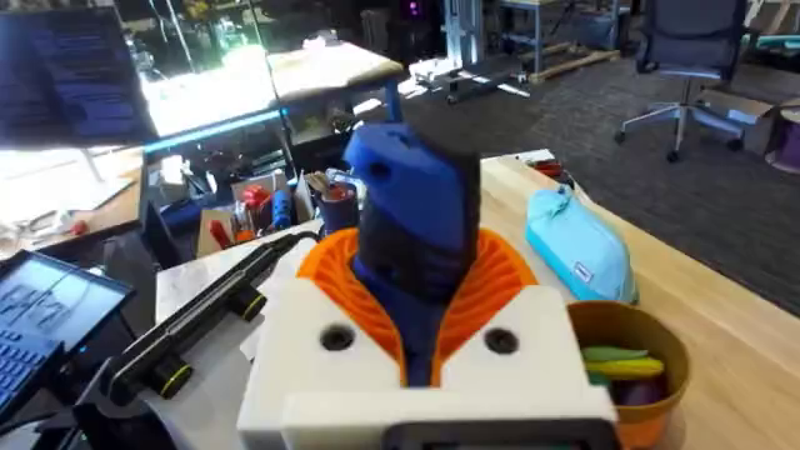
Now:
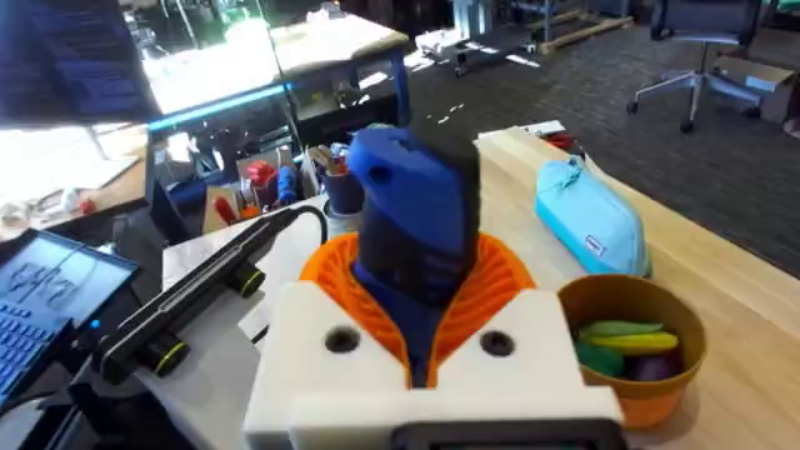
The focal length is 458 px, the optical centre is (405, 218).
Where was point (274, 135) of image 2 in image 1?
[268, 159]
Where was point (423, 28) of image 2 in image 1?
[416, 56]
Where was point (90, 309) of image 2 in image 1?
[82, 332]
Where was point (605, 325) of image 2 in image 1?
[594, 350]
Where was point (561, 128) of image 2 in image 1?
[551, 156]
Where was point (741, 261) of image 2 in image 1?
[725, 289]
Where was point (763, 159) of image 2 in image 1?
[746, 189]
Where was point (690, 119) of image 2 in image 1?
[675, 149]
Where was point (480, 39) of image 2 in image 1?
[472, 68]
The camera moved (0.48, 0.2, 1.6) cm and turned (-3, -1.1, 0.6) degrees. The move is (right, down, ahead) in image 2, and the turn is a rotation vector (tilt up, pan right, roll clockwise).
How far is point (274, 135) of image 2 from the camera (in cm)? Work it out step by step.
Match in image 1: (268, 159)
Lens distortion: small
With the camera's turn undone = (268, 159) rotated by (3, 1.1, -0.6) degrees = (276, 136)
Disparity in x = 276 - 274 = 2 px, too small to triangulate
Depth ≈ 255.3 cm
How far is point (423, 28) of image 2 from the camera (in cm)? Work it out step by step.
Match in image 1: (416, 56)
Lens distortion: small
With the camera's turn undone = (416, 56) rotated by (3, 1.1, -0.6) degrees = (423, 28)
Disparity in x = 423 - 423 = 0 px, too small to triangulate
Depth ≈ 455.4 cm
